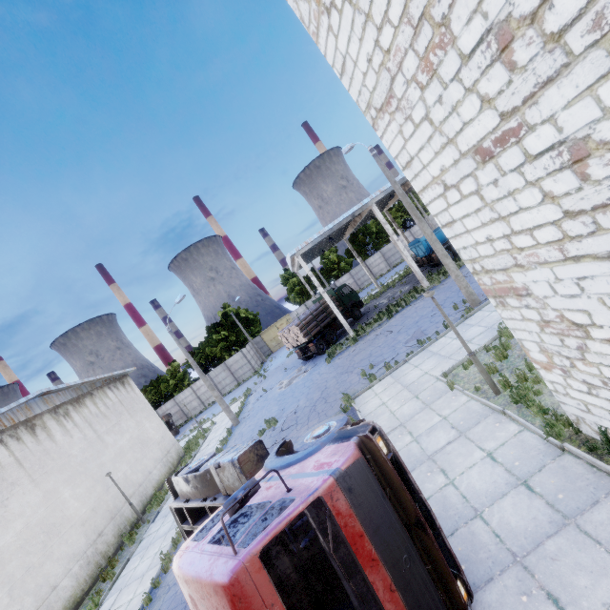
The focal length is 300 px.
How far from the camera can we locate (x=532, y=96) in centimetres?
294

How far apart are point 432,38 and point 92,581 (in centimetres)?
2100

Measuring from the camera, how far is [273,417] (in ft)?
56.4

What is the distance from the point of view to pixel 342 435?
5.07 m

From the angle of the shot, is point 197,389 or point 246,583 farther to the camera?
point 197,389

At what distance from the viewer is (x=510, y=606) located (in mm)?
4223

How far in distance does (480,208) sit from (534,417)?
204 inches

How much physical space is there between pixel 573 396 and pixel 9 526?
1900 centimetres

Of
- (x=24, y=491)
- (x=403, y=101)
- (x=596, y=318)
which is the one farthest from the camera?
(x=24, y=491)

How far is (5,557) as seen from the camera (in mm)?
11336

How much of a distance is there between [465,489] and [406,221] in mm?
55386

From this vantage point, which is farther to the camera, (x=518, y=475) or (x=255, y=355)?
(x=255, y=355)

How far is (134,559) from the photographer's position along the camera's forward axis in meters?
13.2

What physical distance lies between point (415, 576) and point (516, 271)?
4448 millimetres

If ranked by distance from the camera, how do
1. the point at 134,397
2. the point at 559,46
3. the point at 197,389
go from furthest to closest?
the point at 197,389, the point at 134,397, the point at 559,46

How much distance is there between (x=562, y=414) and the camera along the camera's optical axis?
639cm

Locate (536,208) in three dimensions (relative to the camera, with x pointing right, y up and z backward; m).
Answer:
(2.78, 1.16, -3.66)

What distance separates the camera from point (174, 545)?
38.0ft

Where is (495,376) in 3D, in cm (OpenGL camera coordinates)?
(553, -209, -887)

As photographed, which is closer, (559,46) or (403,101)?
(559,46)

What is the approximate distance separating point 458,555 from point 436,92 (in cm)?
719

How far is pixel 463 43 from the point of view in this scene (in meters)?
3.20

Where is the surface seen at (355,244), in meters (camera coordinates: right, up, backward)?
(8.29, 10.02, -50.50)
